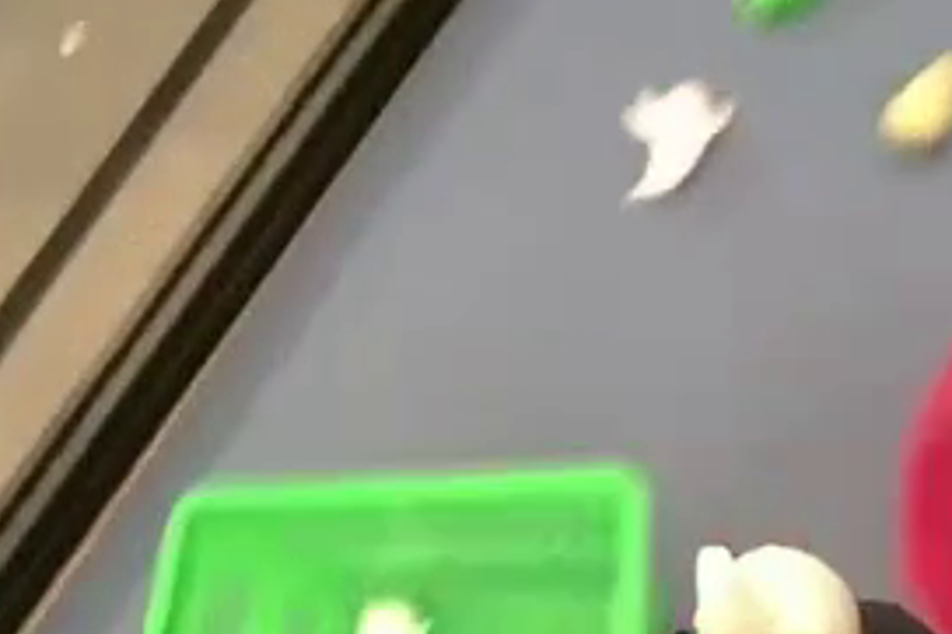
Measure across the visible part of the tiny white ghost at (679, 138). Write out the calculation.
True size ≈ 2.8 cm
Endpoints: (677, 86), (682, 184)
Apparent size = √((682 - 677)² + (184 - 86)²) = 98 px
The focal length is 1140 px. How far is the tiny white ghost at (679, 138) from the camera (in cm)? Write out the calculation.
Distance = focal length · true size / apparent size = 1140 · 2.8 / 98 = 32.6 cm
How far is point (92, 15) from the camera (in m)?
1.798
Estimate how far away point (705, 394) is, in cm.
29.3
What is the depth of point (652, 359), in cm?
30.1
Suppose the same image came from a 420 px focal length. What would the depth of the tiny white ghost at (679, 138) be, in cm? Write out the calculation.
Distance = focal length · true size / apparent size = 420 · 2.8 / 98 = 12.0 cm
